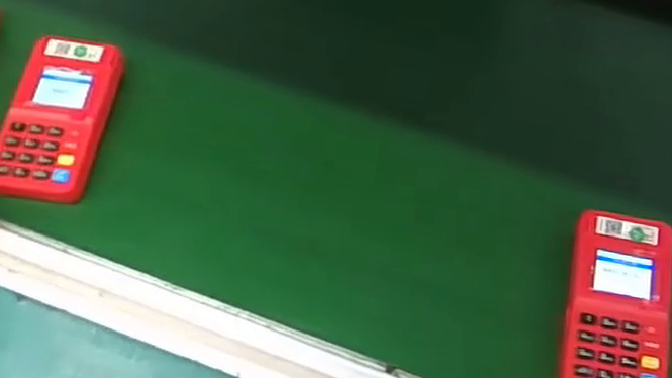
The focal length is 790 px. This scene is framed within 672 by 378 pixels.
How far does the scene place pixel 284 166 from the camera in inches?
21.61

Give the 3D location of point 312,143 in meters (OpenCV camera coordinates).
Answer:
(-0.016, -0.031, 0.546)

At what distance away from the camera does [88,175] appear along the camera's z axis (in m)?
0.56

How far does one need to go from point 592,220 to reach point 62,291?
1.140ft

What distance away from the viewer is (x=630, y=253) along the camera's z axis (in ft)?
1.65

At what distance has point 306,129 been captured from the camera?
0.55 metres

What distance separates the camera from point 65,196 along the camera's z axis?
0.54 meters

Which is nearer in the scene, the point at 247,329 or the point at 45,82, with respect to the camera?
the point at 247,329

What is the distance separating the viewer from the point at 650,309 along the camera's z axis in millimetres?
477

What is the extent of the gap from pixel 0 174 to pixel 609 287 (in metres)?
0.41

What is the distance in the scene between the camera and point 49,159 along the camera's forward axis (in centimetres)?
54.2

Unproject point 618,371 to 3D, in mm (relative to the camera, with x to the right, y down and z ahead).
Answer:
(172, 111, 462)

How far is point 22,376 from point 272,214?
186mm

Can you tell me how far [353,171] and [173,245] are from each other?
5.38 inches

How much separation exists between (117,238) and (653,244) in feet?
1.19

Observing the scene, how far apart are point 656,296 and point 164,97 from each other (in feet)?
1.18

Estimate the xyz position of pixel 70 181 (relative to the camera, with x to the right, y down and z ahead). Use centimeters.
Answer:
(-17.5, -0.4, 53.3)

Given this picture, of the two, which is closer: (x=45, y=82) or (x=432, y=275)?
(x=432, y=275)

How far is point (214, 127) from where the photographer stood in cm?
56.2

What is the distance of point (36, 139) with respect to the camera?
55.0cm
